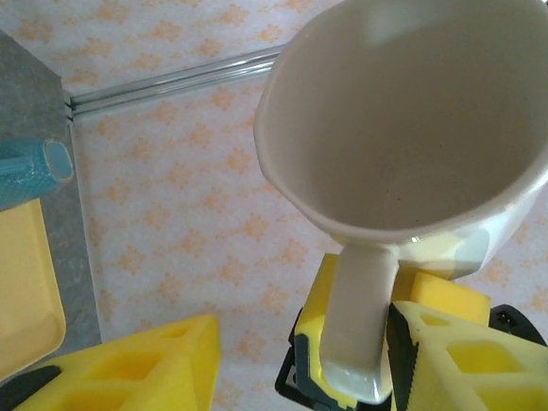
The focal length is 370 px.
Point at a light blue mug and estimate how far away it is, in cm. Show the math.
Position in the image: (36, 165)
Opposite edges: (36, 139), (36, 197)
Span in the image = 197 - 139 = 58 px
Real span ≈ 6.4 cm
Depth = focal length · real span / span in the image = 370 · 6.4 / 58 = 40.8 cm
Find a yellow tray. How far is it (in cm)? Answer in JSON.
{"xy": [32, 316], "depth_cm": 45.6}
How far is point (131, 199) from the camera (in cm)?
74.2
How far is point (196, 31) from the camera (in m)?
0.68
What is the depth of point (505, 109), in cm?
11.5
